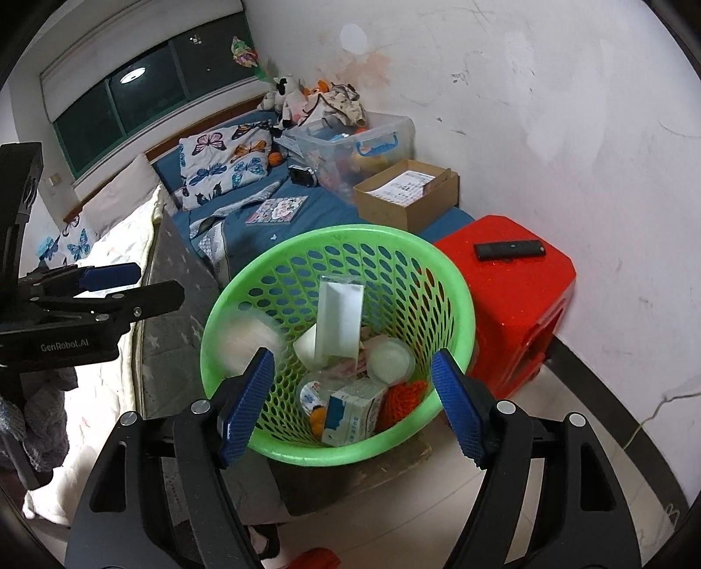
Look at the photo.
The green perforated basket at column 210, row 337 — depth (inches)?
9.8 inches

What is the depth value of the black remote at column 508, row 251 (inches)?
18.7 inches

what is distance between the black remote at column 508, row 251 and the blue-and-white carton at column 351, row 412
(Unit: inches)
16.8 inches

